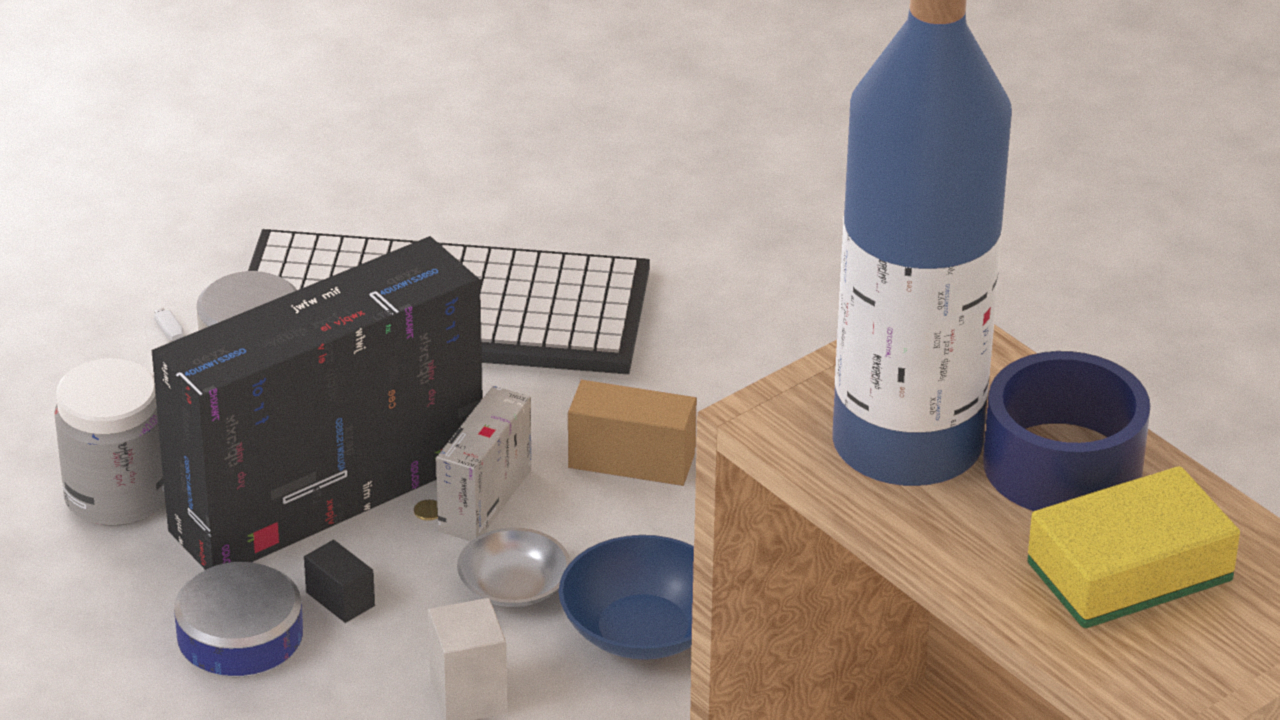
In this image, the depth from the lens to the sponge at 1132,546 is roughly 2.0m.
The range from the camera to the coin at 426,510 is 2.6m.
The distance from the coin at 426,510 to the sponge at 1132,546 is 0.7m.
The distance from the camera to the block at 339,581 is 2.5m.
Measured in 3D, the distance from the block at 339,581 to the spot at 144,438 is 0.2m.
